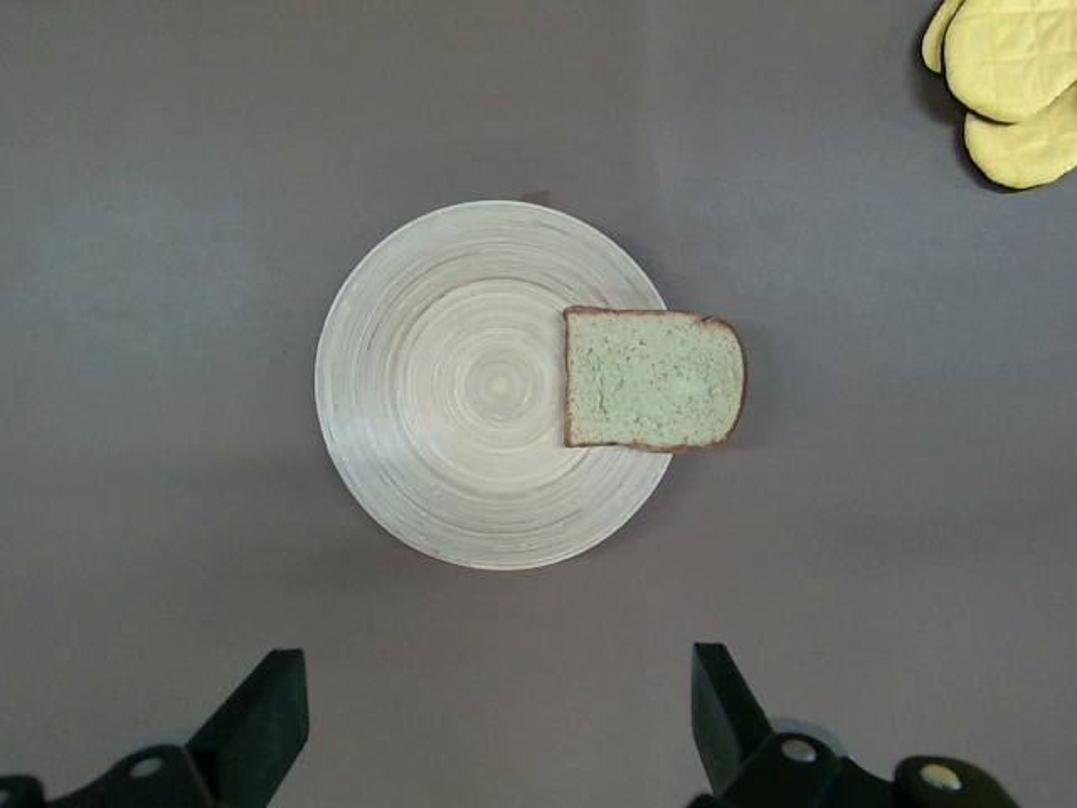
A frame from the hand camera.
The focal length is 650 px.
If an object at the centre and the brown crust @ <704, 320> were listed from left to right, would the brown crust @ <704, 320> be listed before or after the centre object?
After.
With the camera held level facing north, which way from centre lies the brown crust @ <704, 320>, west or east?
East.
